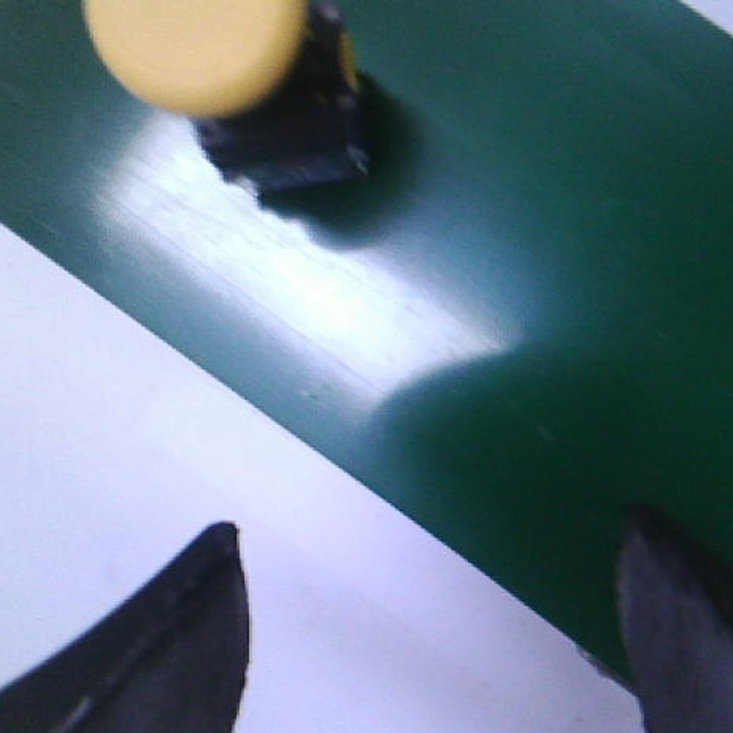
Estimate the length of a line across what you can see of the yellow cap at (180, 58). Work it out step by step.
Physical span ~ 3.3 cm
Endpoints: (102, 58), (295, 58)
Span in pixels = 295 - 102 = 193 px
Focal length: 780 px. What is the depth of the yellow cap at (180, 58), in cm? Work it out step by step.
Distance = focal length * physical span / span in pixels = 780 * 3.3 / 193 = 13.3 cm
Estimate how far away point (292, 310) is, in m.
0.208
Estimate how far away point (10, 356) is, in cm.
28.7
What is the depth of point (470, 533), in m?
0.204
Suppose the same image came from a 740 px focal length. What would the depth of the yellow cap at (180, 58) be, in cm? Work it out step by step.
Distance = focal length * physical span / span in pixels = 740 * 3.3 / 193 = 12.7 cm
